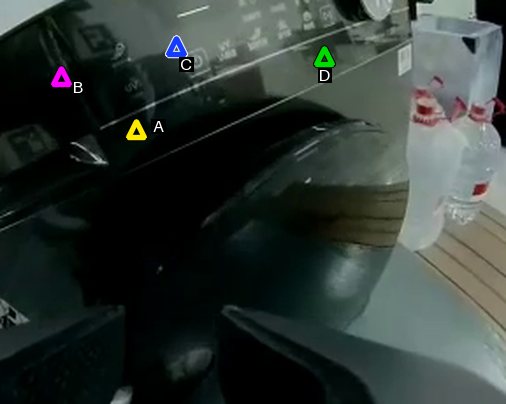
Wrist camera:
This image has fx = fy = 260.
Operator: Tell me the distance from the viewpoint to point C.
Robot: 162 mm
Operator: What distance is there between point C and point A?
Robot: 68 mm
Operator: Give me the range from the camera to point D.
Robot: 231 mm
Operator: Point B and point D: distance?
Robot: 222 mm
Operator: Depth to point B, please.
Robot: 133 mm
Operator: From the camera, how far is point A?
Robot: 177 mm
